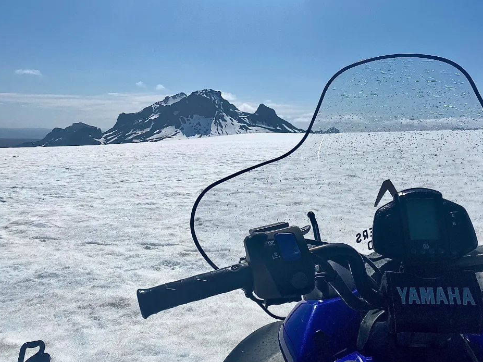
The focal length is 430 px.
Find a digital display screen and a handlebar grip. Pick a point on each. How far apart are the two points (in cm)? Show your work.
Digital display screen: pixel (422, 219), depth ≈ 56.9 cm
Handlebar grip: pixel (193, 289), depth ≈ 52.4 cm
Gap in the image plane ≈ 30.3 cm
Depth gap = 56.9 - 52.4 = 4.5 cm
Straight-line distance = sqrt(gap in the image plane^2 + depth gap^2) = sqrt(30.3^2 + 4.5^2) = 30.6 cm
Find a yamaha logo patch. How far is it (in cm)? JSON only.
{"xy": [434, 303], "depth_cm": 50.2}
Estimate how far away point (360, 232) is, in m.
0.779
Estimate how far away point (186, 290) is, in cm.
52.2
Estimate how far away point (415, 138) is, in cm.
74.6
